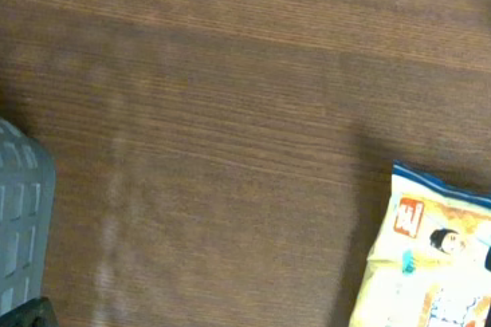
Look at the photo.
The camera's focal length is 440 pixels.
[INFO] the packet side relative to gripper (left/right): Right.
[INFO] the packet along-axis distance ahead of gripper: 18.3 centimetres.
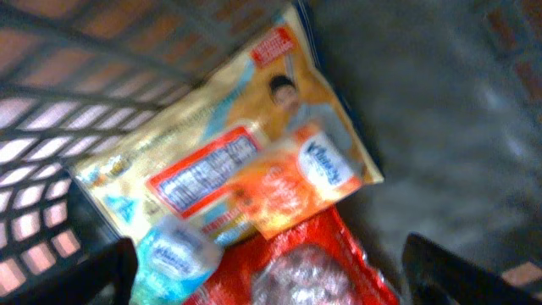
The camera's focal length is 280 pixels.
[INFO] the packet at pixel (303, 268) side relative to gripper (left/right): Right.
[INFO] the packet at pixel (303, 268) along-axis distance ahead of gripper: 6.2 centimetres.
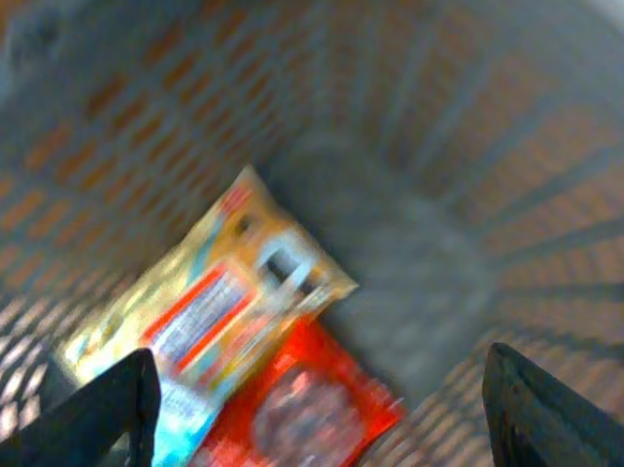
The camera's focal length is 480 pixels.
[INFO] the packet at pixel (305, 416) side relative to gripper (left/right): Left.
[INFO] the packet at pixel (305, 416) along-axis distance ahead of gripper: 17.0 centimetres.
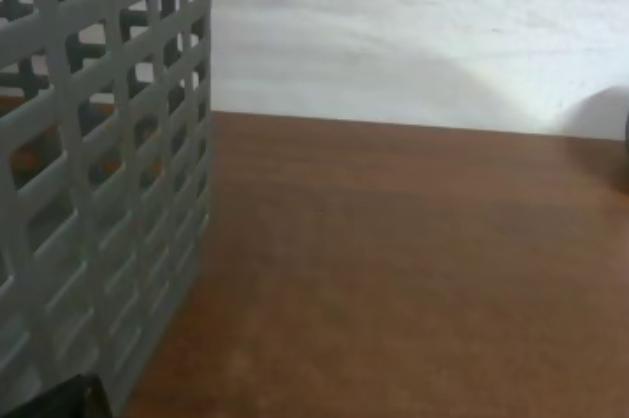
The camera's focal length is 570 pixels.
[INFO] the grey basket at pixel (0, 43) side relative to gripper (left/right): Left.
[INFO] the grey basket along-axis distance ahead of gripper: 7.7 centimetres.
